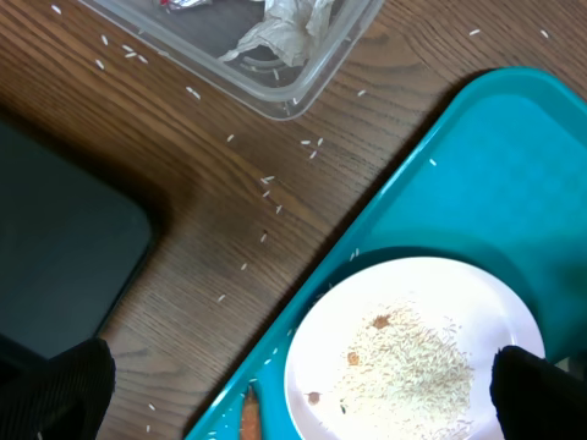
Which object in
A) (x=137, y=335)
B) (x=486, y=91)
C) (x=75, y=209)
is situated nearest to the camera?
(x=486, y=91)

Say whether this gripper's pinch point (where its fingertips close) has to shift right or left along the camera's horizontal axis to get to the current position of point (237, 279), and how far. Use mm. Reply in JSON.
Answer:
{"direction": "left", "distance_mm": 42}

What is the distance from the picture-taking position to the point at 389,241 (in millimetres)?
280

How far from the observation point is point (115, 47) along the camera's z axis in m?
0.261

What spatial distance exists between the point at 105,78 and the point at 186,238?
119 millimetres

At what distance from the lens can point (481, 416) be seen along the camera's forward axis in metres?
0.300

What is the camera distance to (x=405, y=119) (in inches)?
10.52

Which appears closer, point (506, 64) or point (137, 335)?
point (506, 64)

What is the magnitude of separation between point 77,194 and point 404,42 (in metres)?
0.242

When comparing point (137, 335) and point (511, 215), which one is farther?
point (137, 335)

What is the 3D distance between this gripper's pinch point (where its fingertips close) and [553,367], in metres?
0.054

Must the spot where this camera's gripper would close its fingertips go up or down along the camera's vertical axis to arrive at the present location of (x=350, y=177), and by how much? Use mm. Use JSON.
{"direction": "up", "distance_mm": 63}

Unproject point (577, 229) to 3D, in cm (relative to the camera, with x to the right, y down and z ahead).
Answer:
(20.4, 0.7, 27.7)

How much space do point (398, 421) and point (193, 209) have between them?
0.222 metres

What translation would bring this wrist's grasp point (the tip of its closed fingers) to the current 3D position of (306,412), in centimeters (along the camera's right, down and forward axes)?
(0.8, 11.2, 20.4)

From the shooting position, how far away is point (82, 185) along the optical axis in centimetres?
27.2

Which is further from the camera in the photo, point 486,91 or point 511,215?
point 511,215

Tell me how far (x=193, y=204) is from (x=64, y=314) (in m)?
0.128

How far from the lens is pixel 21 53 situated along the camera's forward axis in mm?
262

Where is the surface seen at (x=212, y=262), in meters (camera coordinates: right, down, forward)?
(-0.059, 0.030, 0.289)

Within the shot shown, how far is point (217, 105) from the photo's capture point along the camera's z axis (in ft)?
0.876

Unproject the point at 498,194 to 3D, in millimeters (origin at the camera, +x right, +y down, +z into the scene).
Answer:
(143, -18, 273)

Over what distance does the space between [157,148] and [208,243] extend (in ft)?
0.244

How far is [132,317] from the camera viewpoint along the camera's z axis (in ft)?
0.979

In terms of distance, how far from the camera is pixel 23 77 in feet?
0.870

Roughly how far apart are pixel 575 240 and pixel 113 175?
331mm

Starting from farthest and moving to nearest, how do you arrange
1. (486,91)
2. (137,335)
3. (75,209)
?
(137,335) → (75,209) → (486,91)
